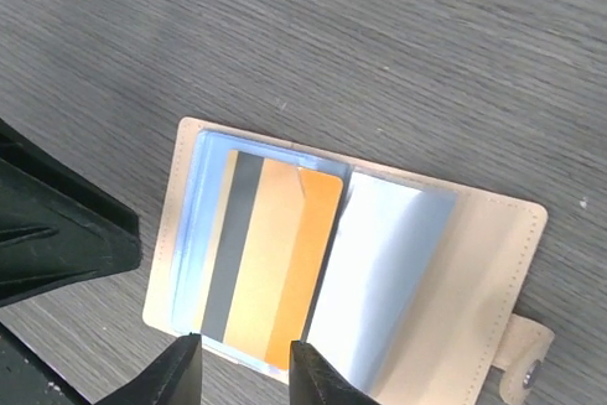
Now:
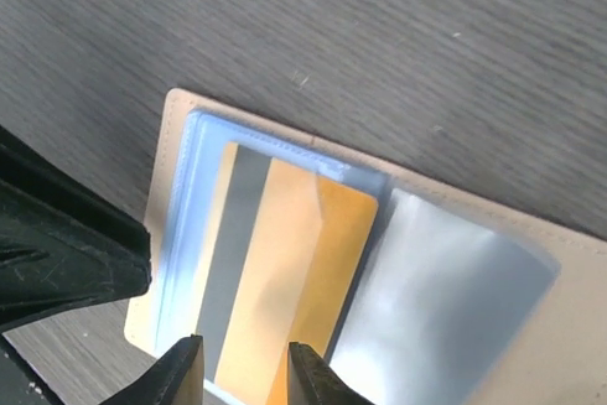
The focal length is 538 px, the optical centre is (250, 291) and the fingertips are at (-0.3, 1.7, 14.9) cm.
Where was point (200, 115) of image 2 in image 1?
[207, 133]
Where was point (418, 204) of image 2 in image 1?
[370, 181]
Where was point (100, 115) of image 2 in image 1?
[122, 144]
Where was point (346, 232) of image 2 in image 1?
[321, 206]
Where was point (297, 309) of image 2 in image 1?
[287, 273]
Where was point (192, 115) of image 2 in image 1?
[201, 134]
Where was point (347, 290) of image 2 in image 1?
[324, 251]
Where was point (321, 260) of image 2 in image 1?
[303, 232]
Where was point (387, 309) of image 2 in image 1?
[353, 262]
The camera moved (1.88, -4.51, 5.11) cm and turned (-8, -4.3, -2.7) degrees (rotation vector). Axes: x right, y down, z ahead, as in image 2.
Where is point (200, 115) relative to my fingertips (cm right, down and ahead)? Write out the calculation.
Same point in image 1: (207, 133)
Lens distortion: small
Corrected for the turn = (207, 133) rotated by (8, 4.3, 2.7) degrees = (256, 47)
Shift in y = 47 - 115 = -68 px
Pixels from centre = 47 - 291 = -244 px
Depth = (focal length * move down - pixels from centre * move ahead) / shift = (538 * (-4.51) - (-244) * 5.11) / (-68) = (-2426.38 - (-1246.84)) / (-68) = -1179.54 / (-68) = 17.3 cm
Right of the camera = (x - centre x) * depth / focal length = (200 - 250) * 17.3 / 538 = -1.6 cm
Down from the camera = (y - centre y) * depth / focal length = (115 - 291) * 17.3 / 538 = -5.7 cm
Offset = (right, down, depth) - fingertips = (-1.6, -5.7, 17.3) - (-0.3, 1.7, 14.9) = (-1.3, -7.4, 2.4) cm
Between the fingers? no
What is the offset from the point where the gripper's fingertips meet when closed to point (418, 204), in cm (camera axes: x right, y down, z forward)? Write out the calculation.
Same point in image 1: (370, 181)
Lens distortion: small
Corrected for the turn = (370, 181) rotated by (8, 4.3, 2.7) degrees = (426, 104)
Shift in y = 104 - 204 = -100 px
Pixels from centre = 104 - 291 = -187 px
Depth = (focal length * move down - pixels from centre * move ahead) / shift = (538 * (-4.51) - (-187) * 5.11) / (-100) = (-2426.38 - (-955.57)) / (-100) = -1470.81 / (-100) = 14.7 cm
Right of the camera = (x - centre x) * depth / focal length = (418 - 250) * 14.7 / 538 = 4.6 cm
Down from the camera = (y - centre y) * depth / focal length = (204 - 291) * 14.7 / 538 = -2.4 cm
Offset = (right, down, depth) - fingertips = (4.6, -2.4, 14.7) - (-0.3, 1.7, 14.9) = (4.9, -4.1, -0.2) cm
Between the fingers? no
